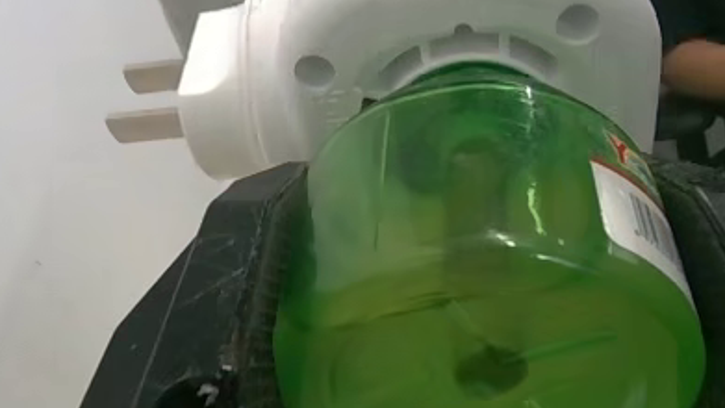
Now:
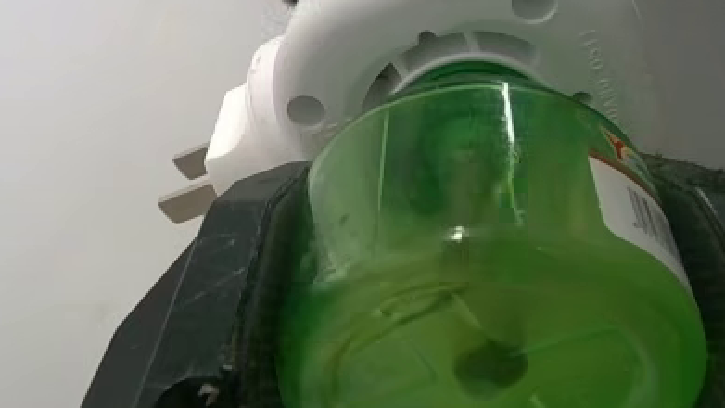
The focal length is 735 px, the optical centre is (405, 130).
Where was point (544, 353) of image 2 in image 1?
on the gripper
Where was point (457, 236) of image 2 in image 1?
moved
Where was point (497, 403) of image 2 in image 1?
on the gripper
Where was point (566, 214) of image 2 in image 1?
on the gripper
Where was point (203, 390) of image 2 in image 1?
on the gripper
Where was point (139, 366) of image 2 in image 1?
on the gripper
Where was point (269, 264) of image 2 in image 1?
on the gripper
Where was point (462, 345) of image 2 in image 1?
on the gripper
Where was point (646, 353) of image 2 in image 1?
on the gripper
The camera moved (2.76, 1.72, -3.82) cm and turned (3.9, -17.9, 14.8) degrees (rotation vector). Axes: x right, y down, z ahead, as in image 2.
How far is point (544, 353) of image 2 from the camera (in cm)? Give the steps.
In image 1: it moves with the camera, so can't triangulate
Depth ≈ 7.4 cm
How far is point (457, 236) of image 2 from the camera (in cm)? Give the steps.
In image 1: it moved, so can't triangulate
Depth ≈ 6.7 cm
